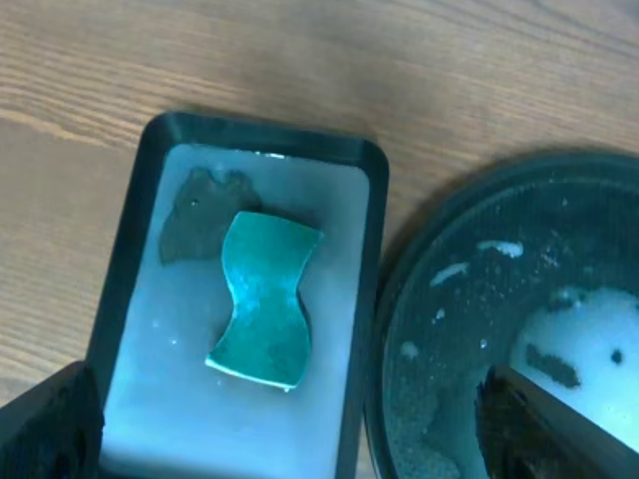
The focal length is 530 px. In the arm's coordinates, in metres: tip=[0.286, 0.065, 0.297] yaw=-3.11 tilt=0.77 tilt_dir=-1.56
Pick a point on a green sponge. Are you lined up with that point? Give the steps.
Green sponge: pixel (262, 350)
Going straight down, the gripper lands at: (280, 380)
Gap right in the picture: about -0.012 m
Gap up in the picture: about 0.019 m
Picture right, in the arm's axes = (cos(yaw), sin(yaw)) = (cos(-3.11), sin(-3.11)) = (-1.000, -0.032)
Picture up, in the arm's axes = (-sin(yaw), cos(yaw)) = (0.032, -1.000)
Move = gap right * picture right + gap up * picture up = -0.012 * (-1.000, -0.032) + 0.019 * (0.032, -1.000) = (0.013, -0.019) m
Goal = tip + move = (0.286, 0.065) + (0.013, -0.019) = (0.299, 0.046) m
Length of the move = sqrt(0.013^2 + (-0.019)^2) = 0.023 m
Lined up (within 0.02 m)? 0.023 >= 0.02, so no
